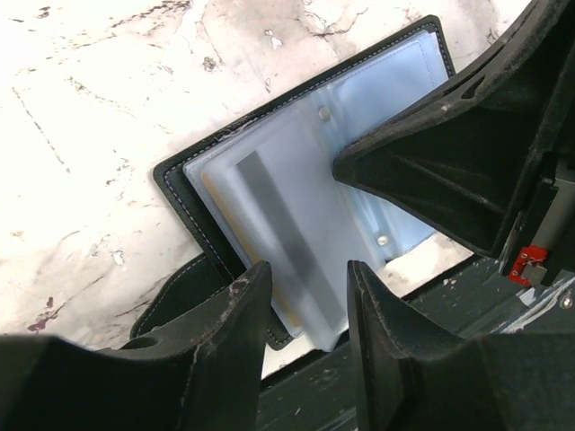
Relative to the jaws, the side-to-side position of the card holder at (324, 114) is 0.006 m right.
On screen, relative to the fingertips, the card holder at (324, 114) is higher.
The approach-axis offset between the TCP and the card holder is 0.071 m.
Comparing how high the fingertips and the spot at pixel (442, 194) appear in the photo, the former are lower.
